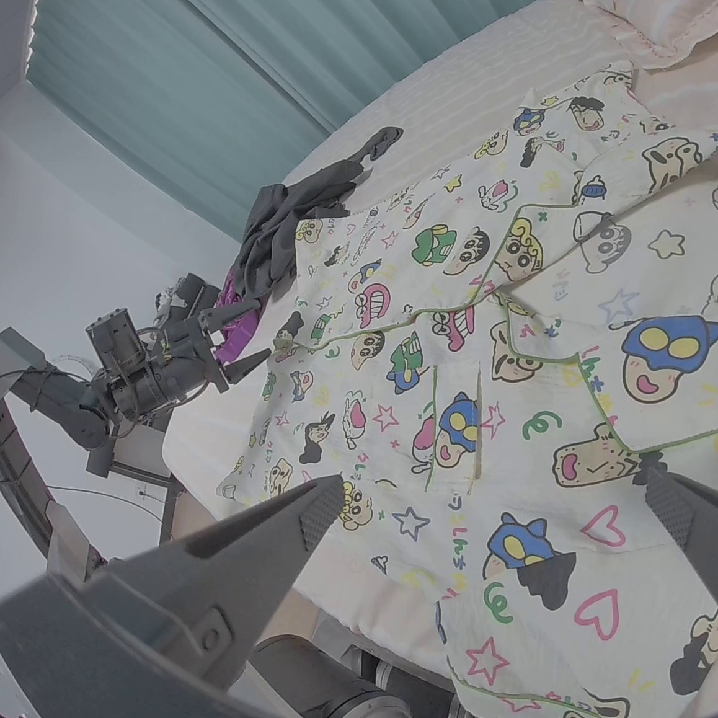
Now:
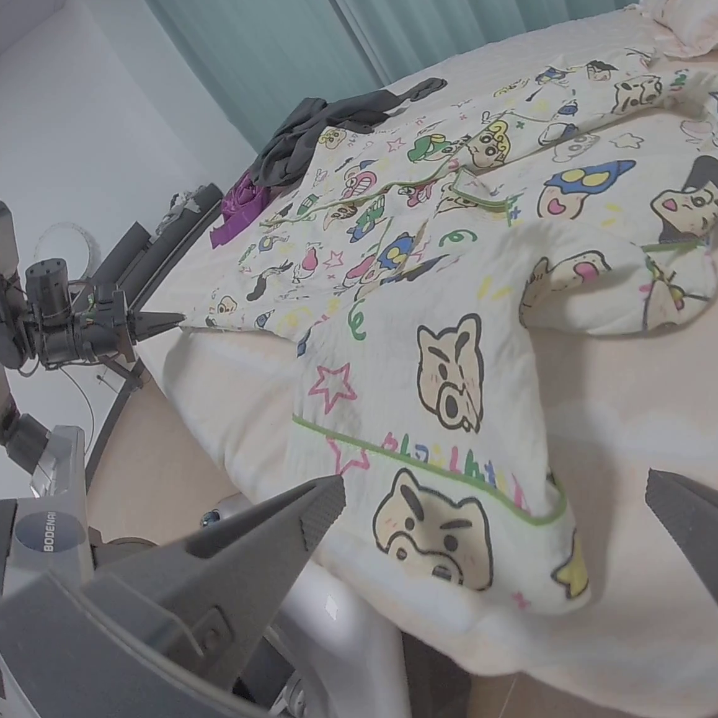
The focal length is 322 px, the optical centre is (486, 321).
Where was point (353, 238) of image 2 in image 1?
[397, 388]
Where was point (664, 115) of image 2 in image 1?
[694, 187]
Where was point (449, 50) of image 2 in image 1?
[384, 78]
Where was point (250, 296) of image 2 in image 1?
[303, 457]
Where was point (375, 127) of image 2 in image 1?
[346, 202]
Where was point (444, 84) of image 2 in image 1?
[400, 132]
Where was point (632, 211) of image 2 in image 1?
out of view
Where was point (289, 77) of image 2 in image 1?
[232, 148]
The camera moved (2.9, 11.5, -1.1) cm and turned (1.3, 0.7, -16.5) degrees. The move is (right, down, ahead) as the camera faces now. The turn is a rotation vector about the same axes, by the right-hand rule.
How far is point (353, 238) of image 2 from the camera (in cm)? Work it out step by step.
Match in image 1: (397, 388)
Lens distortion: too large to triangulate
Depth: about 27.1 cm
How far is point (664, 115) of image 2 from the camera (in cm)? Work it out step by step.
Match in image 1: (694, 187)
Lens distortion: too large to triangulate
Depth: about 19.8 cm
